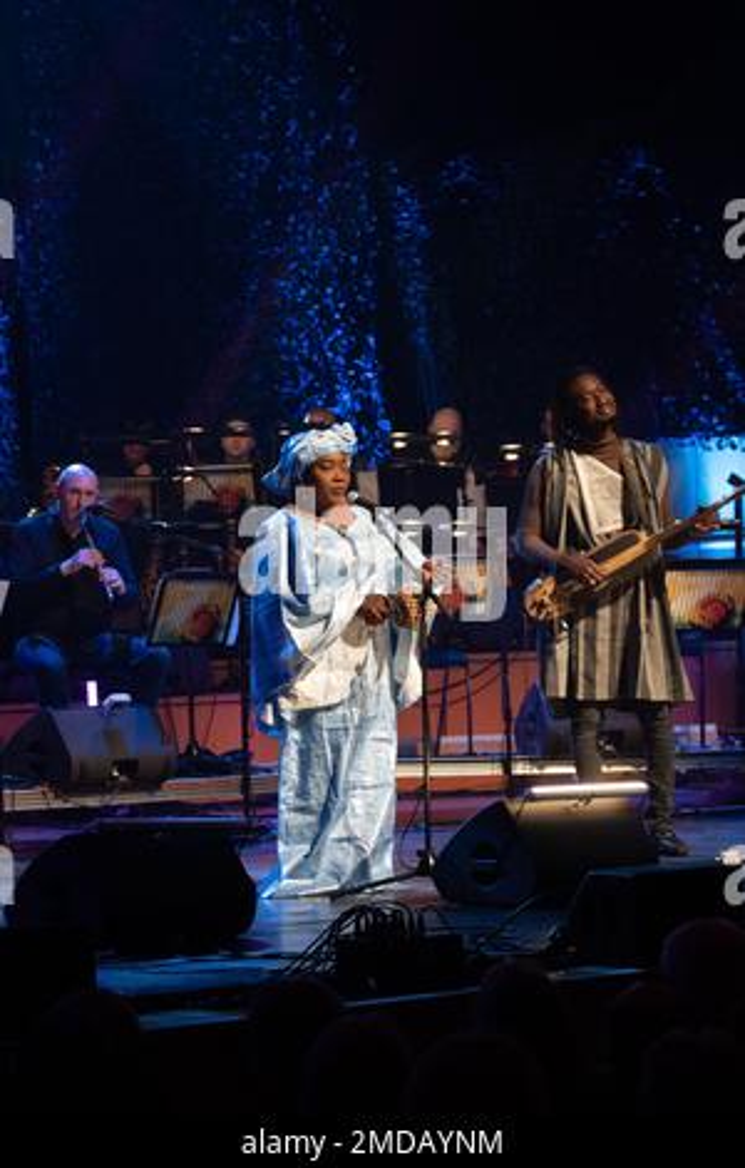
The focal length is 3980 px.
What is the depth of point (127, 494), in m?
24.47
